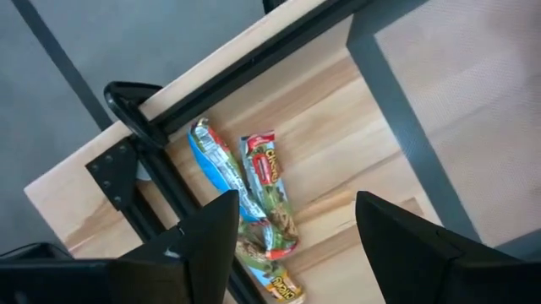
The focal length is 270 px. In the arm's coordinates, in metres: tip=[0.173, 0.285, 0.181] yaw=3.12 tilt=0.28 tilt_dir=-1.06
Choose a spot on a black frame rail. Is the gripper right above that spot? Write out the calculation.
Black frame rail: at (112, 168)
Where the gripper would land: (307, 154)
Offset right in the picture ≈ -0.202 m
Offset up in the picture ≈ -0.014 m
Picture right, in the arm's axes = (cos(yaw), sin(yaw)) = (cos(3.12), sin(3.12)) = (-1.000, 0.022)
Picture up, in the arm's axes = (-sin(yaw), cos(yaw)) = (-0.022, -1.000)
Move = offset right × picture right + offset up × picture up = -0.202 × (-1.000, 0.022) + (-0.014) × (-0.022, -1.000) = (0.202, 0.010) m
Goal = tip + move = (0.173, 0.285) + (0.202, 0.010) = (0.375, 0.295) m
Length of the move = √(0.202² + 0.010²) = 0.202 m
Lined up (within 0.02 m)? 0.202 ≥ 0.02, so no
